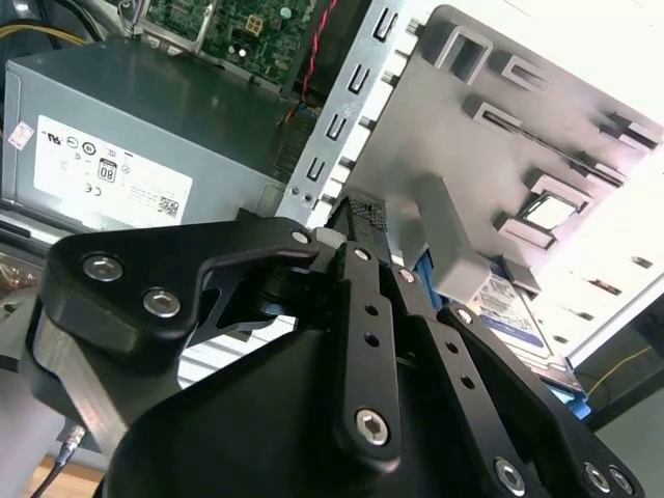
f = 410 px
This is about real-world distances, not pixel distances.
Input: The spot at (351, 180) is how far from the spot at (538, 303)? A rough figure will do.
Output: 0.25 metres
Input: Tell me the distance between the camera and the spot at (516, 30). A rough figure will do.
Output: 0.31 metres
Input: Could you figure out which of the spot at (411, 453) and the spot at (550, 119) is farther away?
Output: the spot at (550, 119)
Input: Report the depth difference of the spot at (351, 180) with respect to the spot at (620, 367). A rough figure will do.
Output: -1.25 metres
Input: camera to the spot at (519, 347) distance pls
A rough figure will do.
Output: 0.29 metres
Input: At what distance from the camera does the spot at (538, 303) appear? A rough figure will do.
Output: 0.44 metres
